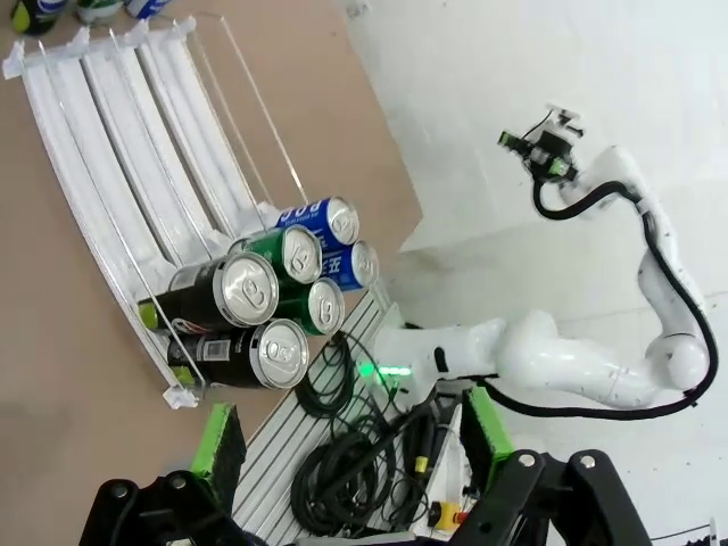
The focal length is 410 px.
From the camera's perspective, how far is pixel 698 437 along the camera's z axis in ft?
5.937

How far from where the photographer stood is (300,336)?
32.5 centimetres

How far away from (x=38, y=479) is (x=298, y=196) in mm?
480

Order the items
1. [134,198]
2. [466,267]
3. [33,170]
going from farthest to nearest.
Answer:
[466,267] → [134,198] → [33,170]

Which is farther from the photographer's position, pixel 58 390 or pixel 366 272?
pixel 366 272

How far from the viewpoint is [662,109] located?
128.8 cm

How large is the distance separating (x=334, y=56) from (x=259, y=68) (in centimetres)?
24.2

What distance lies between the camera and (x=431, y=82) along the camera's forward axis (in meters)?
1.662

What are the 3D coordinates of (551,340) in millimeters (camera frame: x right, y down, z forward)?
(357, 119, 712)

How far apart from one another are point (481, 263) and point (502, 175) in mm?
454

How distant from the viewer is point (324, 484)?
26.84 inches

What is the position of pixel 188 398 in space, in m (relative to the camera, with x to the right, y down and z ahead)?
(-0.162, 0.114, 0.352)

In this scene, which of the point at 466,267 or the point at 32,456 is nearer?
the point at 32,456

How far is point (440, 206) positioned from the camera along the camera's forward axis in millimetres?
1922

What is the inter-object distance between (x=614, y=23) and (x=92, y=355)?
192.0cm

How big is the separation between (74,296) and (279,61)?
1.542 feet

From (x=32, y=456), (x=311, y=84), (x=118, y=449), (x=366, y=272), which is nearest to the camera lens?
(x=32, y=456)

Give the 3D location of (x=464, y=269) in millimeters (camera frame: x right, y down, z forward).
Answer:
(521, -42, 2025)

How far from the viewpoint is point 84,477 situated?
0.269 m

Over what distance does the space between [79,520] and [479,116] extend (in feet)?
6.027

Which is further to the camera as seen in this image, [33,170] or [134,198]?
[134,198]

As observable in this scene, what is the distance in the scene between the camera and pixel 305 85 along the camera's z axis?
2.066ft

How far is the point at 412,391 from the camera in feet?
2.960
